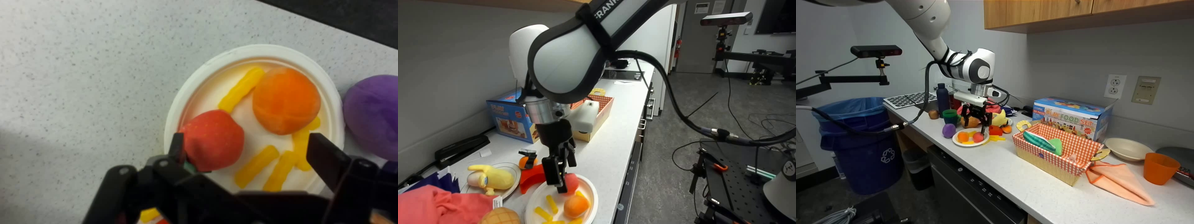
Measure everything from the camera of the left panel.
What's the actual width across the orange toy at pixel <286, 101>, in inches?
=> 2.1 inches, roughly.
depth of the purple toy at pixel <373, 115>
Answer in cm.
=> That's 18.7 centimetres.
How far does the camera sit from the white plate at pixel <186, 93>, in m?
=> Around 0.202 metres.
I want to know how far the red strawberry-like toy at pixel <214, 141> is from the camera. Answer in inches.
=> It's roughly 7.0 inches from the lens.
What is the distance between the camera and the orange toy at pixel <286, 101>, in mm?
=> Maybe 178 millimetres.
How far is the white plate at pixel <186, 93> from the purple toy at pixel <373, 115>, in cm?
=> My estimate is 15.6 centimetres.
